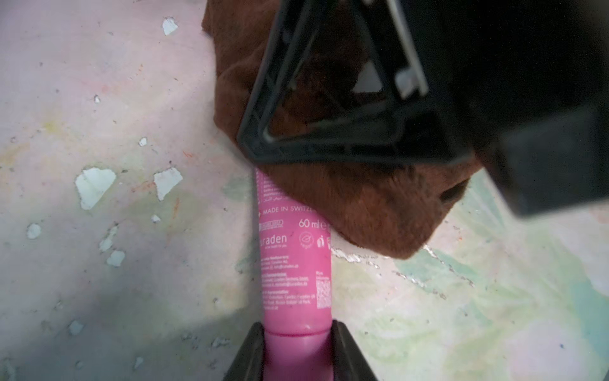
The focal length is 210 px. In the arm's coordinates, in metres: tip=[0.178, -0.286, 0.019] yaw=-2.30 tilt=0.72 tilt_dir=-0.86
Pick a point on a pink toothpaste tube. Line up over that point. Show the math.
Pink toothpaste tube: at (295, 264)
Spot straight below the gripper: (298, 323)
Gap right in the picture ≈ -0.002 m
Gap up in the picture ≈ 0.023 m
Picture right, in the arm's axes = (cos(yaw), sin(yaw)) = (cos(-2.30), sin(-2.30)) = (-0.666, -0.746)
Picture up, in the arm's axes = (-sin(yaw), cos(yaw)) = (0.746, -0.666)
Move = gap right · picture right + gap up · picture up = -0.002 · (-0.666, -0.746) + 0.023 · (0.746, -0.666) = (0.018, -0.014) m
Goal = tip + move = (0.178, -0.286) + (0.018, -0.014) = (0.196, -0.300) m
Length of the move = √(0.018² + (-0.014)²) = 0.023 m
Lined up before the move (within 0.02 m)? 0.023 ≥ 0.02, so no
